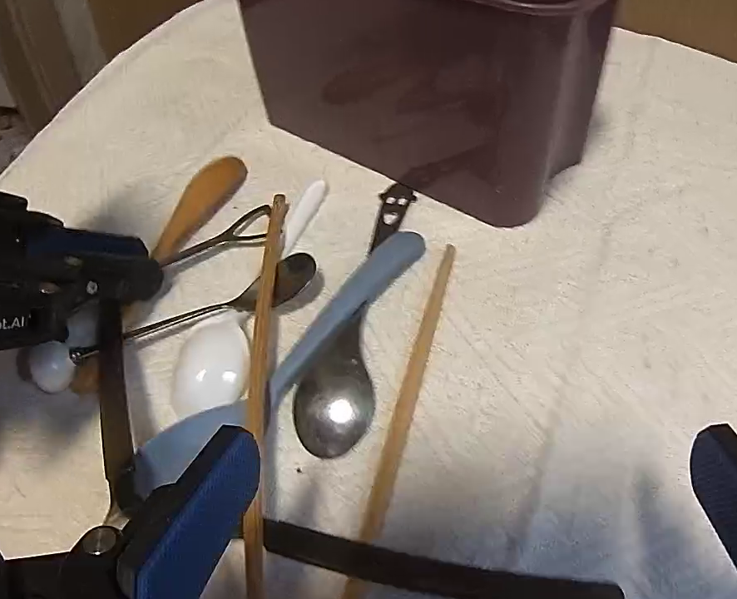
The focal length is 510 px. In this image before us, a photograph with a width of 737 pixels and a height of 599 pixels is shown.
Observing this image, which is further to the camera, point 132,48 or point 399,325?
point 132,48

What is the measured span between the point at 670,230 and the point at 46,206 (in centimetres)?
36.0

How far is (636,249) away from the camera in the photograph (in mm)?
202

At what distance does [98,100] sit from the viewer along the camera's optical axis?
13.99 inches

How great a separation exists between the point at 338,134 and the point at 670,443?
20.5 cm

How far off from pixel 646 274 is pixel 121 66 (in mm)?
437

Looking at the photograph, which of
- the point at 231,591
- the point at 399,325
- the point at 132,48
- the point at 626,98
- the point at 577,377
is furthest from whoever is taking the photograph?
the point at 132,48

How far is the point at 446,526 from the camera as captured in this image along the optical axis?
148 millimetres

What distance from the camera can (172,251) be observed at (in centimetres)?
23.4

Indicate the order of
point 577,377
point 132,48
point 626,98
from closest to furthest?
point 577,377
point 626,98
point 132,48

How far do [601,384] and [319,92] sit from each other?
184 millimetres

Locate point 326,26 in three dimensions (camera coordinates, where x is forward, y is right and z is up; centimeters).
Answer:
(19.8, -2.3, 11.6)

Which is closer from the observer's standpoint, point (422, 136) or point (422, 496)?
point (422, 496)

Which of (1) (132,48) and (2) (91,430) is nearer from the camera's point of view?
(2) (91,430)

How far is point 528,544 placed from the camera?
0.459ft

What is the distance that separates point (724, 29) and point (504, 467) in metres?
0.384

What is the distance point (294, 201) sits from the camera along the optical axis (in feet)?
0.812

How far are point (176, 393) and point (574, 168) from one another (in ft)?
0.696

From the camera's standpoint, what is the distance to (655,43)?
12.68 inches

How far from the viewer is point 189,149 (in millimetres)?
289

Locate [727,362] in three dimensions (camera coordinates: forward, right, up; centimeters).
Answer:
(16.2, 13.7, -2.6)

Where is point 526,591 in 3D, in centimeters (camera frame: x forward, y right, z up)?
(13.1, 4.3, -8.9)

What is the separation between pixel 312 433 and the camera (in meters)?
0.173
